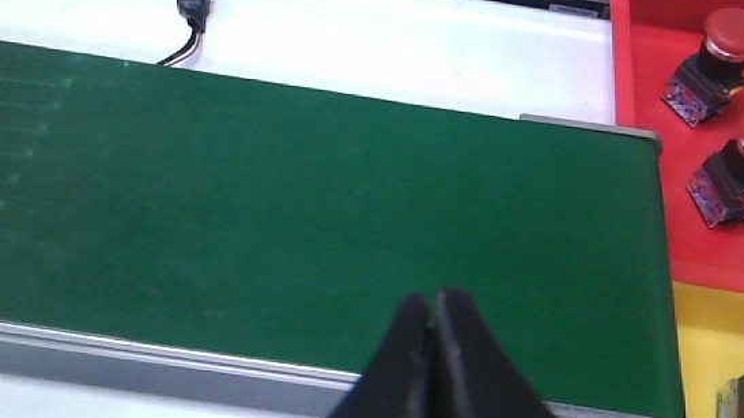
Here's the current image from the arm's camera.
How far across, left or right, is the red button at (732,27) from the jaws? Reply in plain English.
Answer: For the red button at (732,27): 0.18 metres to the right.
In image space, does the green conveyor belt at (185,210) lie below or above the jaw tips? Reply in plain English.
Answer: The green conveyor belt at (185,210) appears above the jaw tips in the picture.
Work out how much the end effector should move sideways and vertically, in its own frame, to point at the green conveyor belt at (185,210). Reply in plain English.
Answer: Aligning the claw with the green conveyor belt at (185,210) in the end effector's frame takes 0.12 metres to the left and 0.06 metres down.
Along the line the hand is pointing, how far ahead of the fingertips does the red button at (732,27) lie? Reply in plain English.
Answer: 0.31 metres in the pointing direction.
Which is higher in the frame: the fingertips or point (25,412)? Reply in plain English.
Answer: In the frame, the fingertips appear higher than point (25,412).
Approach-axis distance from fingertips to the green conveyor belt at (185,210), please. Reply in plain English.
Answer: 0.19 metres from the fingertips.
